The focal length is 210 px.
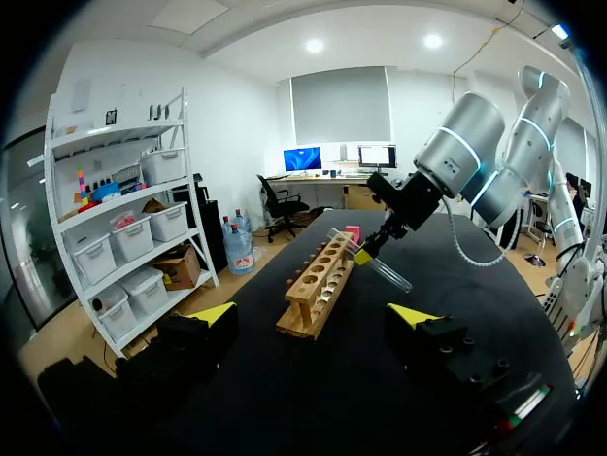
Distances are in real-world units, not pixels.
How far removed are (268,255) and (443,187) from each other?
2108 millimetres

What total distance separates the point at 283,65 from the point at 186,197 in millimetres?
2131

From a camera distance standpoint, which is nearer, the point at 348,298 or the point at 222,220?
the point at 348,298

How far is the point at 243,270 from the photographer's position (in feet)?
6.221

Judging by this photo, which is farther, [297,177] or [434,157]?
[297,177]

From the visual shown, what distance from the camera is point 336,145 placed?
9.092 feet

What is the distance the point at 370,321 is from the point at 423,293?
0.448ft

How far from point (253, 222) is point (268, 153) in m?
1.074

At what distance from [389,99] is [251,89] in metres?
1.930

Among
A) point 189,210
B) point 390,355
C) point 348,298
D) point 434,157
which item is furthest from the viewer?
point 189,210

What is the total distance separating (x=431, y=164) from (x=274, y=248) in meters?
2.237

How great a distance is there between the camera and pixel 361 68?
84.69 inches

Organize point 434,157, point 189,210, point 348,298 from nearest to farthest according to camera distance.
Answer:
point 434,157, point 348,298, point 189,210

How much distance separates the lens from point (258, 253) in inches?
90.19

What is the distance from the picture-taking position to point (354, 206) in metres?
2.002

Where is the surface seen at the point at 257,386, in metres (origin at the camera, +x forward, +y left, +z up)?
(0.200, 0.061, -0.202)

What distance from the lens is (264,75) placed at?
2398mm

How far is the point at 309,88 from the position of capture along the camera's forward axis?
2.578m

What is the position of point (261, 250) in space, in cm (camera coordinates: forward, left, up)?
(237.2, 49.3, -26.2)

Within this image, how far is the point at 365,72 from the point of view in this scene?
2.156 meters

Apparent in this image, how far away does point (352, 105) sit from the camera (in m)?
2.442

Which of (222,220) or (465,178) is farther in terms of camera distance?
(222,220)

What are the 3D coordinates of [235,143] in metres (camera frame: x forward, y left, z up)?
(2.365, 0.875, 1.081)
